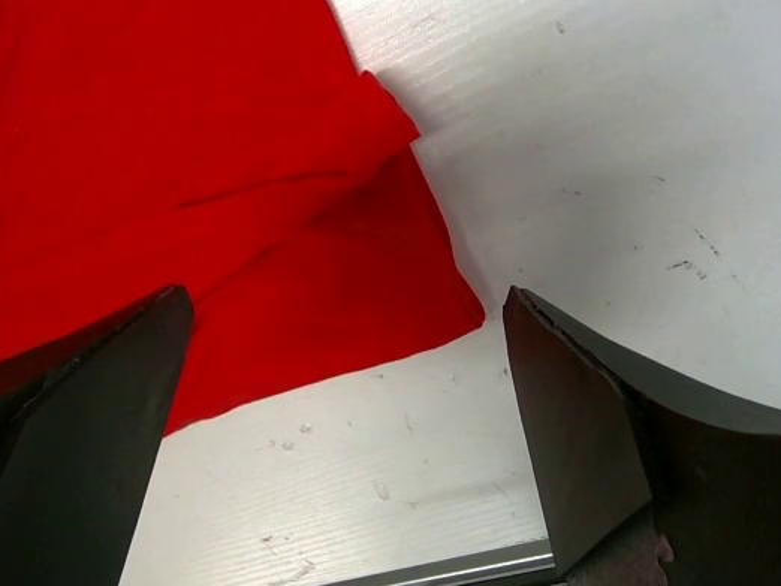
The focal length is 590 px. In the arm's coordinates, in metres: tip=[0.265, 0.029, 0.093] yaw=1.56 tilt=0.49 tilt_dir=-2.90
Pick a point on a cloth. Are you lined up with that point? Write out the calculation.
Cloth: pixel (136, 111)
Spot straight below the gripper: (384, 194)
Gap right in the picture ≈ -0.095 m
Gap up in the picture ≈ 0.029 m
Picture right, in the arm's axes = (cos(yaw), sin(yaw)) = (cos(1.56), sin(1.56)) = (0.011, 1.000)
Picture up, in the arm's axes = (-sin(yaw), cos(yaw)) = (-1.000, 0.011)
Move = gap right * picture right + gap up * picture up = -0.095 * (0.011, 1.000) + 0.029 * (-1.000, 0.011) = (-0.030, -0.095) m
Target = tip + move = (0.265, 0.029) + (-0.030, -0.095) = (0.235, -0.066) m
Length of the move = sqrt((-0.030)^2 + (-0.095)^2) = 0.100 m
Lined up (within 0.02 m)? 0.100 >= 0.02, so no
